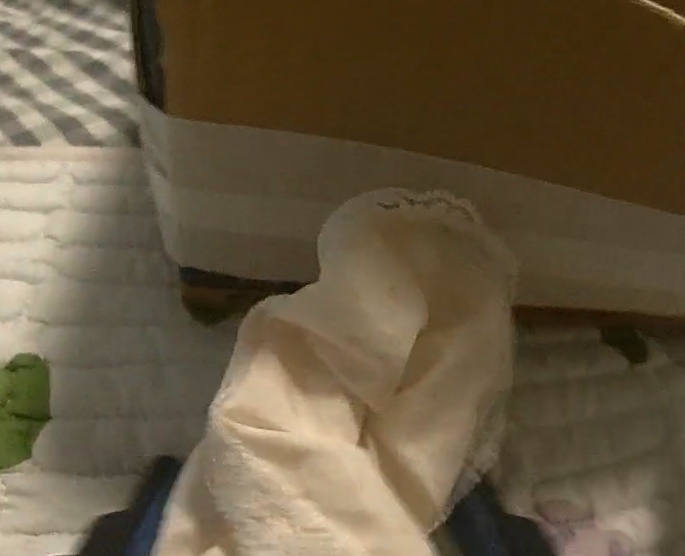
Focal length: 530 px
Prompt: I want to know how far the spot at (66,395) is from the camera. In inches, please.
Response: Roughly 4.5 inches from the viewpoint.

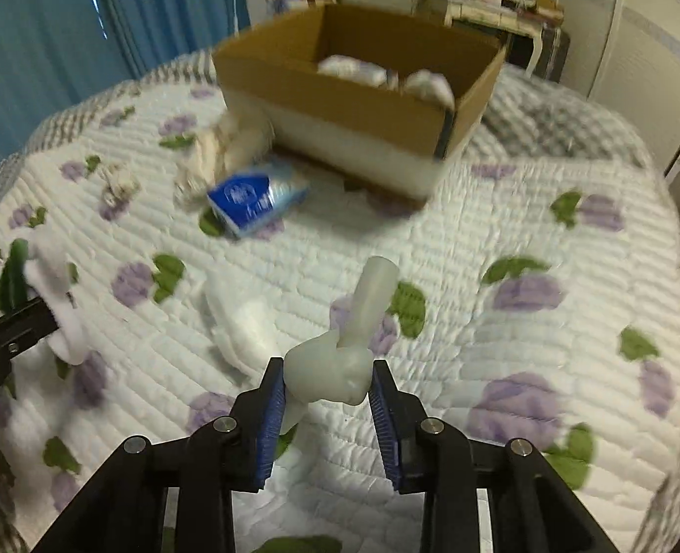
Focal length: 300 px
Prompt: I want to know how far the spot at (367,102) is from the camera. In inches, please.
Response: Roughly 6.9 inches from the viewpoint.

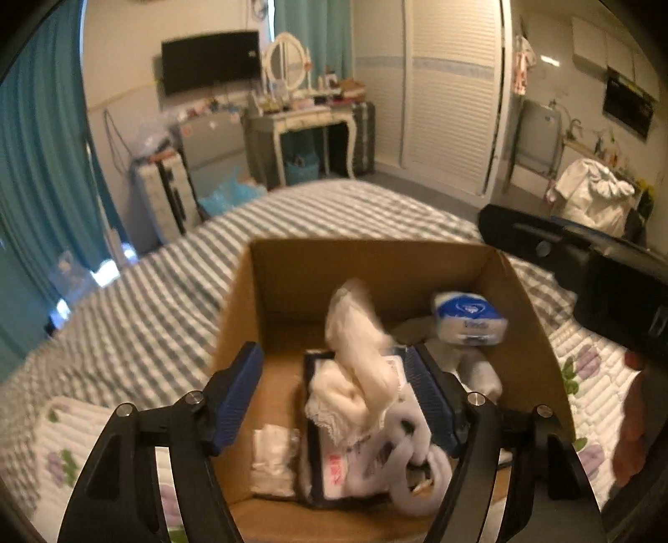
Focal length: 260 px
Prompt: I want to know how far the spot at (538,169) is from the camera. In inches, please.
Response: Roughly 75.9 inches from the viewpoint.

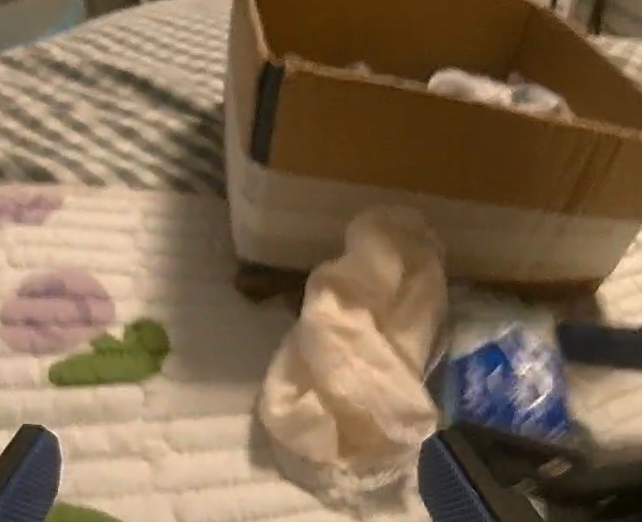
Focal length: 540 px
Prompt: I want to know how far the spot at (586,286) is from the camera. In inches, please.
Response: Roughly 10.8 inches from the viewpoint.

